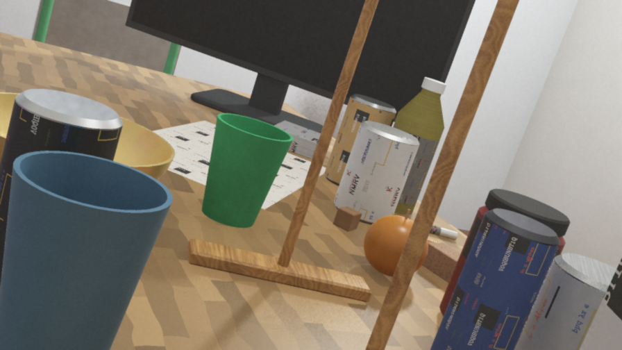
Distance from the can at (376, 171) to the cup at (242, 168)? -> 21.3 centimeters
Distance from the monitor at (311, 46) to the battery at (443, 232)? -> 47.4 centimeters
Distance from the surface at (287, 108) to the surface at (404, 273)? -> 109.9 centimeters
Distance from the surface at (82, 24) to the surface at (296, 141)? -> 122.7 centimeters
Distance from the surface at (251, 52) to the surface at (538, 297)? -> 82.9 centimeters
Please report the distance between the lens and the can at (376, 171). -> 84.2 centimeters
